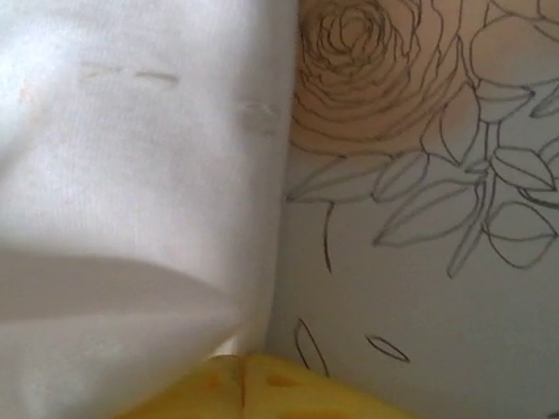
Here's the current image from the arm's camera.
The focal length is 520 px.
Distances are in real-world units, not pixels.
1. What is the direct line distance between point (109, 179) and point (309, 311)? Reply in plain English.
The straight-line distance between point (109, 179) and point (309, 311) is 0.043m.
2. Quick one: depth of point (434, 68)? Reply in plain English.
In camera coordinates, point (434, 68) has a depth of 0.083m.
3. How far away from the viewer does point (109, 179) sit? Reply in plain English.
The photo places point (109, 179) at a depth of 0.091m.
4. Quick one: depth of point (309, 311)? Reply in plain English.
Along the camera's viewing axis, point (309, 311) is 0.094m out.
